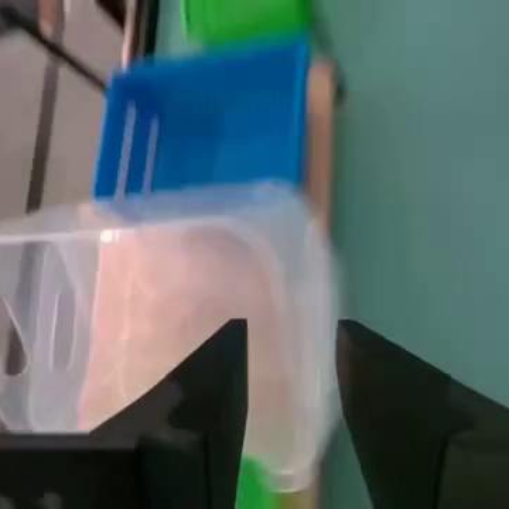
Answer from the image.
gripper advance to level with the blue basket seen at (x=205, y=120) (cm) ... 29.1
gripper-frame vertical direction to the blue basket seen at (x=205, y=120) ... up
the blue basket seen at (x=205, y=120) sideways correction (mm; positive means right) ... -49
